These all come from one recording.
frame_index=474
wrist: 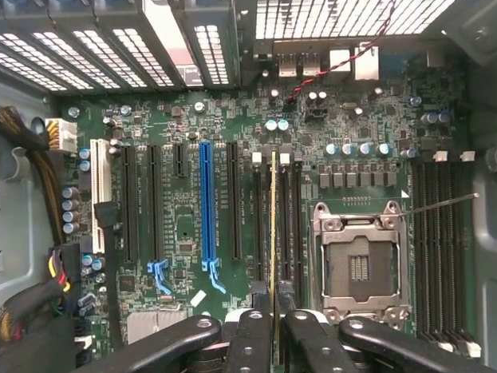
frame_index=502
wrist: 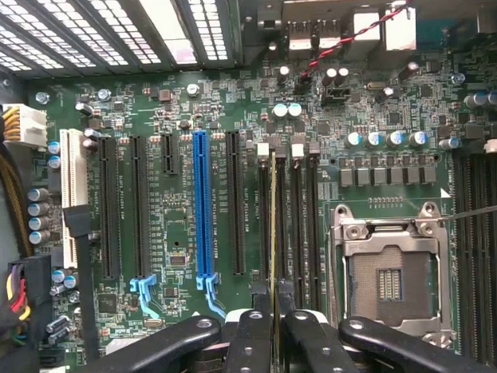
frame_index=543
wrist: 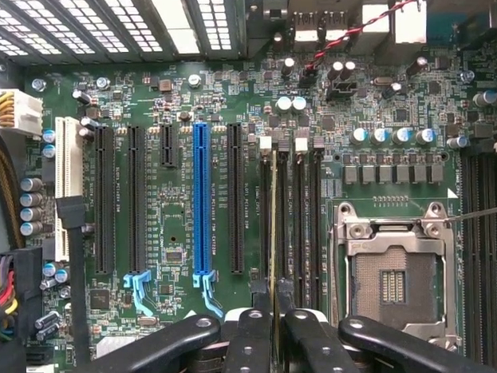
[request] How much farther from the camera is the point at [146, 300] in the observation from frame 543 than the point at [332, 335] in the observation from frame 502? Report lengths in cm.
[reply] 10.2 cm
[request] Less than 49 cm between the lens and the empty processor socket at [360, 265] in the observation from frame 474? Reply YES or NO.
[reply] YES
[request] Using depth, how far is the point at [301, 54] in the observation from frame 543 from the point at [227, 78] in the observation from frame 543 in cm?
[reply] 5.0 cm
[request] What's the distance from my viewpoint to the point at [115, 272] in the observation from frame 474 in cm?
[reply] 24.0 cm
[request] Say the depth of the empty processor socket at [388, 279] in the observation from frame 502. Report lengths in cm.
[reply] 19.8 cm
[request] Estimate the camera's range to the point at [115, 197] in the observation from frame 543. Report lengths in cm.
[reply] 19.8 cm
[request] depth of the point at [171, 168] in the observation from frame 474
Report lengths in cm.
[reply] 24.9 cm
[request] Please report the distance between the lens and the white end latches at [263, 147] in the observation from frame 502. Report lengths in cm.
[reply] 18.6 cm
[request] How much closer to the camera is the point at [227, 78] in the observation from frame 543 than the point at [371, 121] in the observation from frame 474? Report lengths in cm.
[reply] 4.8 cm
